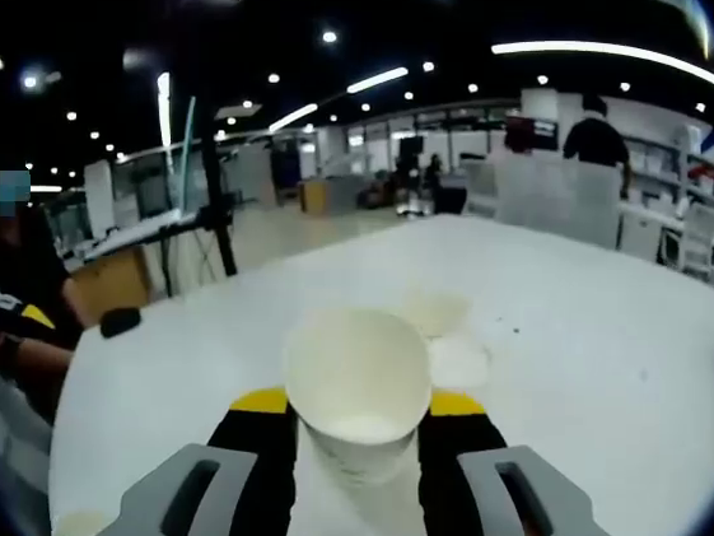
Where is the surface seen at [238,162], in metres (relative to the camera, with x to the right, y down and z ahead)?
(-2.727, -2.450, 5.474)

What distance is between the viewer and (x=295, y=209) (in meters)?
6.00

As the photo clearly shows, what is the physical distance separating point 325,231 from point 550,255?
3.90 m

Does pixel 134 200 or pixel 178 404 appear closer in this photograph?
pixel 178 404

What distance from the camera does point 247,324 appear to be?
372mm

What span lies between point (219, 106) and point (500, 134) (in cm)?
555.2

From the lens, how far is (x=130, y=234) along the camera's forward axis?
44.2 centimetres

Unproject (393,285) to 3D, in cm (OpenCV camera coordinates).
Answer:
(6.3, 3.1, 46.0)

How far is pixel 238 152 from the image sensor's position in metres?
5.39

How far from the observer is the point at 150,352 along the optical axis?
0.973ft

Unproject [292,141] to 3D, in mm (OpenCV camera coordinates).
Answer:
(-1453, -2844, 5491)

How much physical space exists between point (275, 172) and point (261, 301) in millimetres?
6043

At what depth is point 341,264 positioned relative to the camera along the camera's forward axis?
578 mm

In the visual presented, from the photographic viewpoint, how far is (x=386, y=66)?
11.458ft

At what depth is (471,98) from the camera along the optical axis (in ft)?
13.96

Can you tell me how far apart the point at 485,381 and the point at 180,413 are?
12.45 inches

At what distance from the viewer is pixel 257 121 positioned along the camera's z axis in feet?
17.31

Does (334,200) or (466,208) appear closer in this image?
(466,208)

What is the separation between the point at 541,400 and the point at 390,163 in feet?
18.83

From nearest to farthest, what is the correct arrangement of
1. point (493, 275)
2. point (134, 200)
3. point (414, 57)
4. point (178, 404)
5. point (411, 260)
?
1. point (178, 404)
2. point (493, 275)
3. point (411, 260)
4. point (414, 57)
5. point (134, 200)

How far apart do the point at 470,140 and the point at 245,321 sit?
573.0 centimetres

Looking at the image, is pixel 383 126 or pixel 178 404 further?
pixel 383 126

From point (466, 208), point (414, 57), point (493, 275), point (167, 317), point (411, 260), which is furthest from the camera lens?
point (414, 57)
